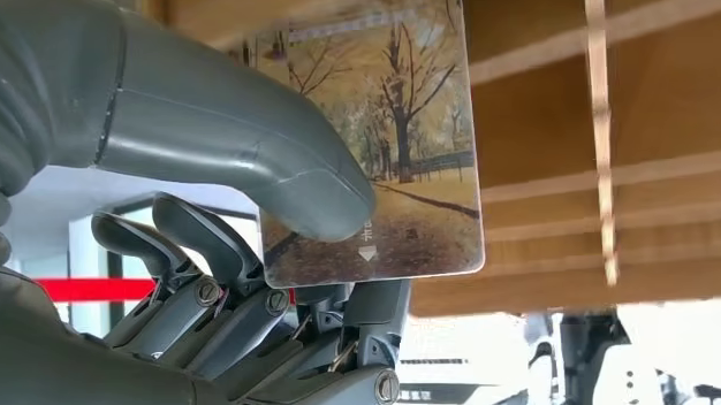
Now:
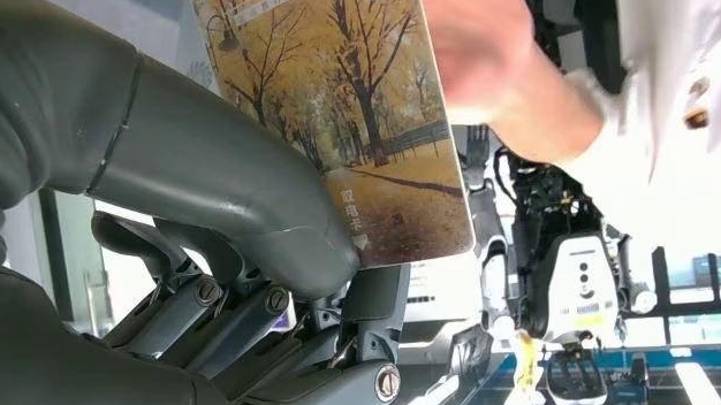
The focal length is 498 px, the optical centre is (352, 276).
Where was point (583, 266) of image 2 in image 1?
[629, 373]
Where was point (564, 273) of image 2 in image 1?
[610, 378]
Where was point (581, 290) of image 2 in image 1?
[626, 397]
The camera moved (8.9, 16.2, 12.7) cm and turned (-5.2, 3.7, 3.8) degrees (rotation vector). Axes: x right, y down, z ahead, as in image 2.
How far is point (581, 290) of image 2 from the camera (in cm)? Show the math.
Same point in image 1: (626, 397)
Lens distortion: small
With the camera's turn undone = (626, 397) rotated by (5.2, -3.7, -3.8) degrees = (587, 331)
Disparity in y = 331 - 290 = 41 px
Pixels from centre = 331 - 276 = 55 px
Depth = (focal length · move down - pixels from centre · move ahead) / disparity = (498 · 16.2 - 55 · 12.7) / 41 = (8067.6 - 698.5) / 41 = 7369.1 / 41 = 179.7 cm
